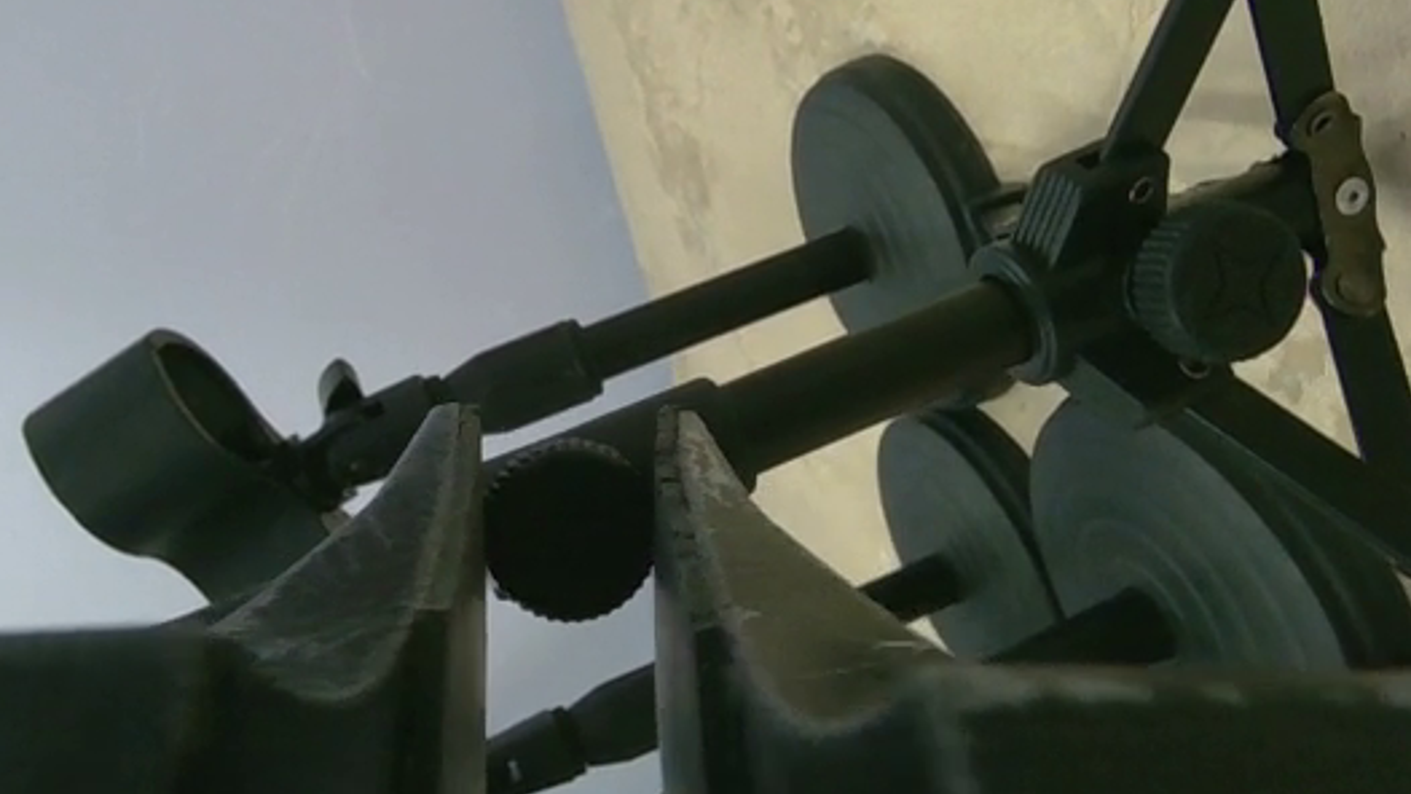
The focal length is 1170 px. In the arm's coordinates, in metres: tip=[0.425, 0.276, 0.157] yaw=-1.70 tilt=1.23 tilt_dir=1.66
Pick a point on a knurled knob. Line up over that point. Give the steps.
Knurled knob: pixel (570, 529)
Where the gripper would land: (1141, 308)
Error right in the image ~ 0.013 m, ignoring height (the point only appears left of the landing spot because of the viewpoint)
Error up in the image ~ 0.026 m, ignoring height (the point only appears below the landing spot because of the viewpoint)
Image right, in the arm's axes = (cos(yaw), sin(yaw)) = (cos(-1.70), sin(-1.70)) = (-0.129, -0.992)
Image up, in the arm's axes = (-sin(yaw), cos(yaw)) = (0.992, -0.129)
Move = error right * image right + error up * image up = 0.013 * (-0.129, -0.992) + 0.026 * (0.992, -0.129) = (0.024, -0.016) m
New position = tip + move = (0.425, 0.276) + (0.024, -0.016) = (0.449, 0.260) m
Length of the move = sqrt(0.024**2 + (-0.016)**2) = 0.029 m
Lined up already (within 0.02 m)? 0.029 >= 0.02, so no
